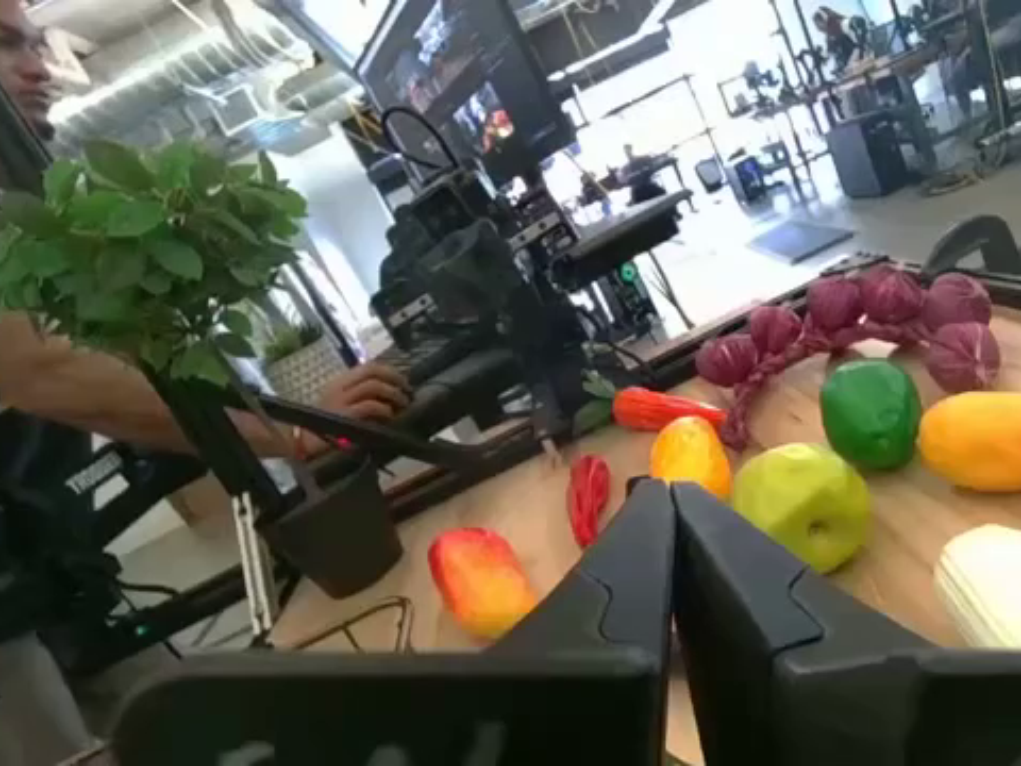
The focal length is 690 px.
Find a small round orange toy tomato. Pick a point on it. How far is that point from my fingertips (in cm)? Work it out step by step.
Where the fingertips would meet: at (679, 507), depth ≈ 10.9 cm
Small round orange toy tomato: at (688, 447), depth ≈ 50.3 cm
Forward = object depth − fingertip depth = 50.3 − 10.9 = 39.4 cm
Right of the fingertips ≈ 4.5 cm
Down from the fingertips ≈ 2.4 cm
Distance = √(forward² + right² + down²) = √(39.4² + 4.5² + 2.4²) = 39.7 cm
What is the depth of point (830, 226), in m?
4.826
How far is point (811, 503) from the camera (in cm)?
35.9
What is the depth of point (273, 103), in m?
4.174
